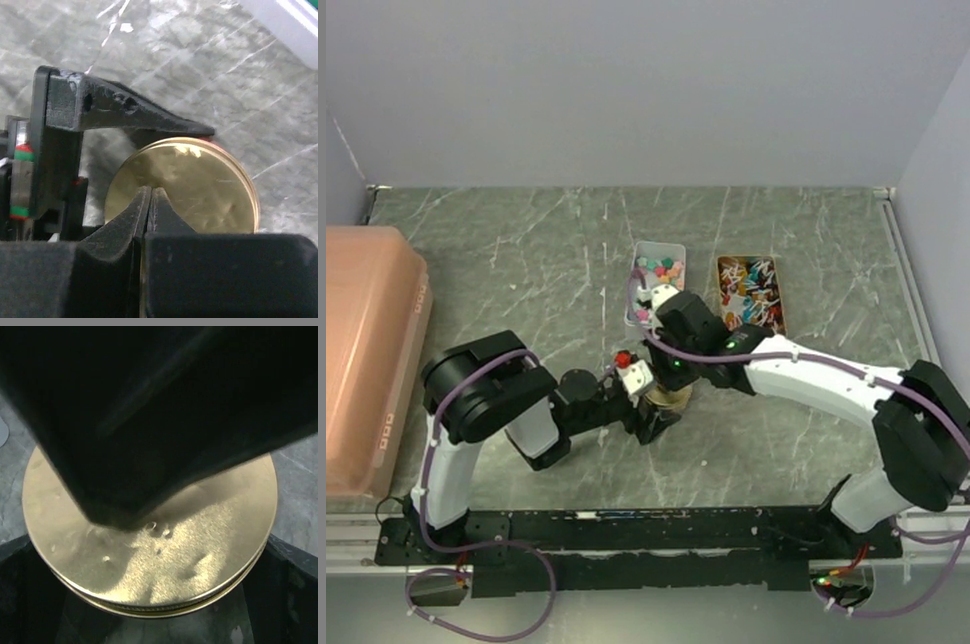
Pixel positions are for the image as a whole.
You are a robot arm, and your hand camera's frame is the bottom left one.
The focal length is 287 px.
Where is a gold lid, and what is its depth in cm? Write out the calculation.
Position in the image: (180, 551)
Endpoints: (26, 525), (268, 534)
Size in the image = √((268 - 26)² + (534 - 525)²) = 242 px
Actual size ≈ 7.0 cm
Depth = focal length × actual size / size in the image = 287 × 7.0 / 242 = 8.3 cm
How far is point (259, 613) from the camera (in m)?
0.110
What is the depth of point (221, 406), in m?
0.047
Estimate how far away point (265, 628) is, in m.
0.105
